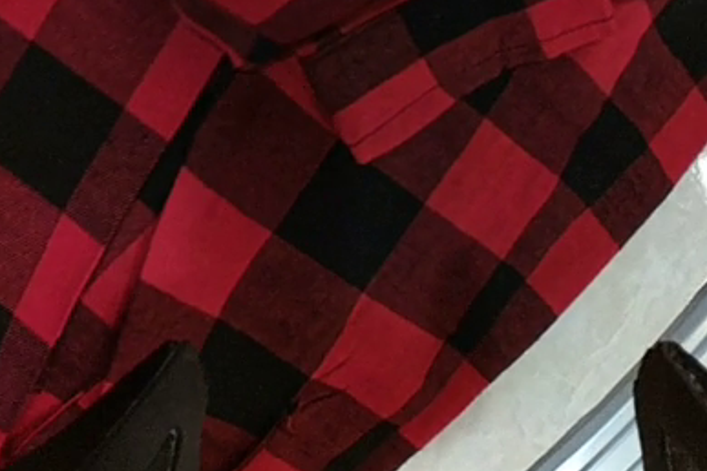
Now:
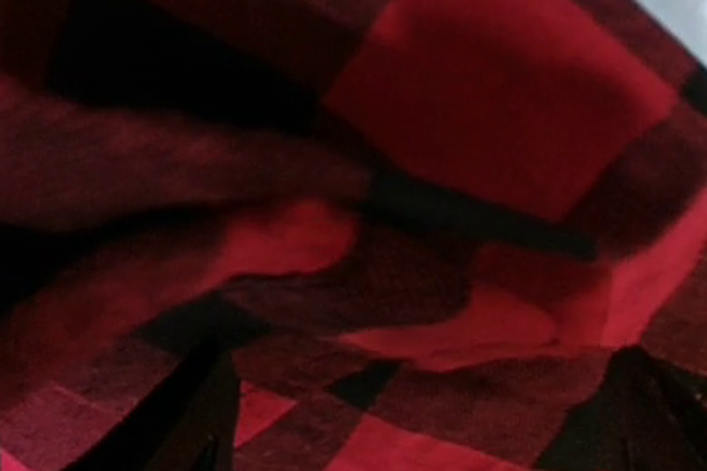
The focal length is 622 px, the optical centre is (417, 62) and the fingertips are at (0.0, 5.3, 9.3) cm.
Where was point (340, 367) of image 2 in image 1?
[487, 72]
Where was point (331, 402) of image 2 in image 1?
[464, 110]
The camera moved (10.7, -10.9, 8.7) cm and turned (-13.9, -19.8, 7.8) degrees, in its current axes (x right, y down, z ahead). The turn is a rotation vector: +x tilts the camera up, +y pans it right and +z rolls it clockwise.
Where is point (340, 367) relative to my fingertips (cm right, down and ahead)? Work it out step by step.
Match in image 1: (487, 72)
Lens distortion: large, but it has little effect on this depth
Corrected for the turn = (487, 72) rotated by (13.9, 19.8, -7.8) degrees = (719, -117)
Parallax in y = -117 − 367 = -484 px
Pixels from centre = -117 − 62 = -179 px
Depth = (focal length × move down − pixels from centre × move ahead) / parallax = (622 × (-10.9) − (-179) × 8.7) / (-484) = (-6779.8 − (-1557.3)) / (-484) = -5222.5 / (-484) = 10.8 cm
Right of the camera ≈ -1.5 cm
Down from the camera ≈ 5.8 cm
From the fingertips = (right, down, depth) − fingertips = (-1.5, 5.8, 10.8) − (0.0, 5.3, 9.3) = (-1.5, 0.5, 1.5) cm
Between the fingers? maybe
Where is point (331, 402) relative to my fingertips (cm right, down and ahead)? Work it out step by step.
Match in image 1: (464, 110)
Lens distortion: too large to triangulate
Estimated depth ≈ 10.8 cm
Right of the camera ≈ -1.7 cm
Down from the camera ≈ 6.6 cm
From the fingertips = (right, down, depth) − fingertips = (-1.7, 6.6, 10.8) − (0.0, 5.3, 9.3) = (-1.7, 1.3, 1.5) cm
Between the fingers? no
